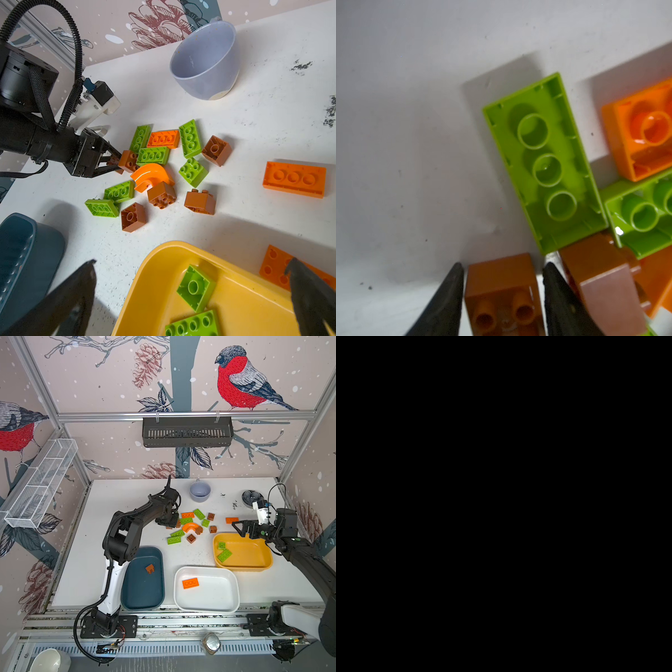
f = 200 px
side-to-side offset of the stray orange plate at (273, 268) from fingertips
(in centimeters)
8.5 right
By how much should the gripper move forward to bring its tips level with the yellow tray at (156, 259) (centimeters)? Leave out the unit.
8.5
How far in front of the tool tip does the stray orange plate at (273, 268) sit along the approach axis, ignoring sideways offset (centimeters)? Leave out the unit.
7.0
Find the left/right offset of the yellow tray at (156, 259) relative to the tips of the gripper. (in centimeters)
3.9 left
